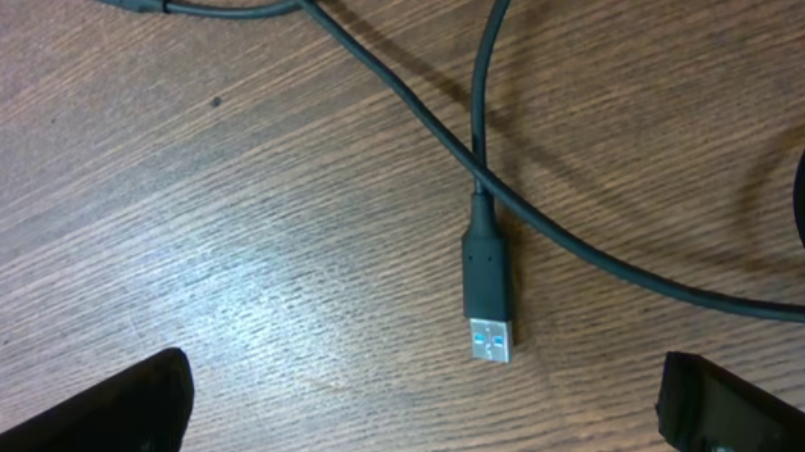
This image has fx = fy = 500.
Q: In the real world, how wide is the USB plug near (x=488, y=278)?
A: ~1.4 centimeters
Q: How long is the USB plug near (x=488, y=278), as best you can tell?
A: ~4.8 centimeters
